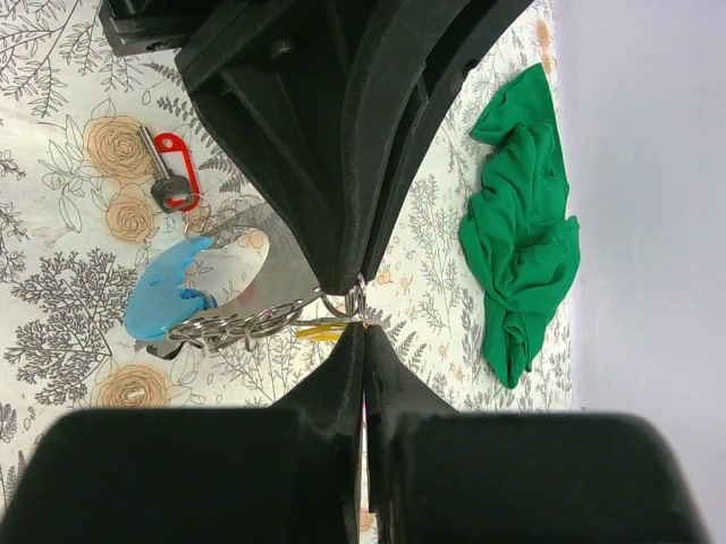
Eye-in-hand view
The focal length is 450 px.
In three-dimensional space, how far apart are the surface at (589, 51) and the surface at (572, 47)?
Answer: 0.028 meters
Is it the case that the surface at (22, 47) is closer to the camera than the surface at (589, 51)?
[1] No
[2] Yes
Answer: [2]
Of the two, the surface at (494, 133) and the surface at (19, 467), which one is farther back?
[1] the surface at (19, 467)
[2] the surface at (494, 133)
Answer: [2]
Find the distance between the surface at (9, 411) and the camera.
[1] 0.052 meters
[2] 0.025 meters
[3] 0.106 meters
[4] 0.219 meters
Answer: [4]
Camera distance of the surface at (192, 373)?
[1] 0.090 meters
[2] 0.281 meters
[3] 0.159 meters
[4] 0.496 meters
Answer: [2]
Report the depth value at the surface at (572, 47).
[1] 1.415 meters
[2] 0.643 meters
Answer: [2]
